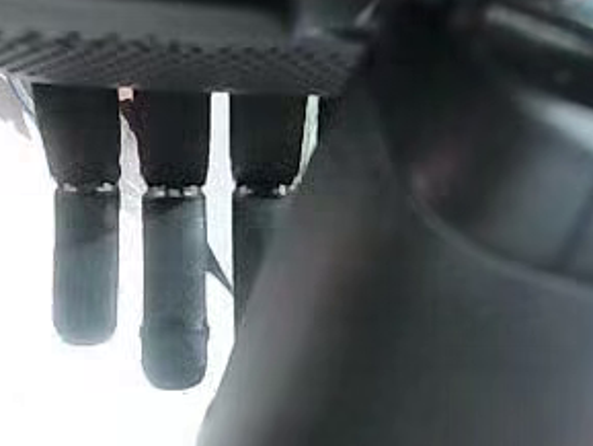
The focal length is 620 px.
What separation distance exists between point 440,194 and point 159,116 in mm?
88

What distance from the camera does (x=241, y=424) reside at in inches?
2.52

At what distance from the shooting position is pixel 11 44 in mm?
70

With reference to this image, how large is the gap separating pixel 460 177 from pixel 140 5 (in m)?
0.033

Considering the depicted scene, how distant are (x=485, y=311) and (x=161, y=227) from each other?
0.322 ft

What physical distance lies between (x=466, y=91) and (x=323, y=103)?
0.041 meters

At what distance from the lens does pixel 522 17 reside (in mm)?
55

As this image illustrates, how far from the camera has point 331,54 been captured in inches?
2.67

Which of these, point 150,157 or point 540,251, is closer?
point 540,251

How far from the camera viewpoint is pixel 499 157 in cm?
5.3

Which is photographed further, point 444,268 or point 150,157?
point 150,157

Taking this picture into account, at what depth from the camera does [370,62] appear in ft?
0.199

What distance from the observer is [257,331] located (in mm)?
65

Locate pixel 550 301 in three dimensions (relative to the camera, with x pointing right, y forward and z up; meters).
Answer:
(0.021, 0.054, -0.006)

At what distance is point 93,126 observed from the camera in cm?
12.6

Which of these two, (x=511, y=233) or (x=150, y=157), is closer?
(x=511, y=233)

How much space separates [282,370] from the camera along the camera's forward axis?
0.062 meters

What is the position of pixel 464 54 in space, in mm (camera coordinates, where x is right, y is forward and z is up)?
(14, 55, 14)

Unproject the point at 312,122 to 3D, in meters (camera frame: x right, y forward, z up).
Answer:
(0.003, 0.129, 0.020)
